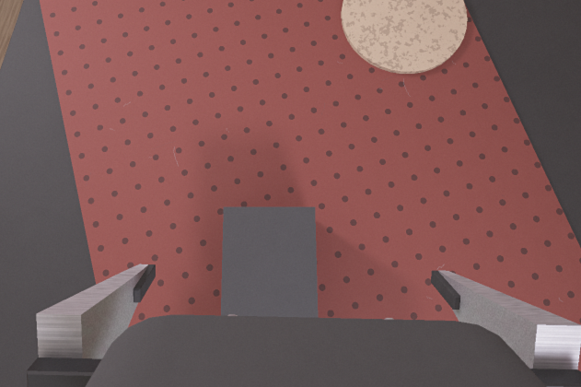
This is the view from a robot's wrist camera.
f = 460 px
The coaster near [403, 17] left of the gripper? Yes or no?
No.

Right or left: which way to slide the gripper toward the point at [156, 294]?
Left.

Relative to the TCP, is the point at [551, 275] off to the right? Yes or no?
Yes.

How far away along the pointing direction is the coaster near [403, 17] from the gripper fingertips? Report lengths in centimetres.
19.1 cm.

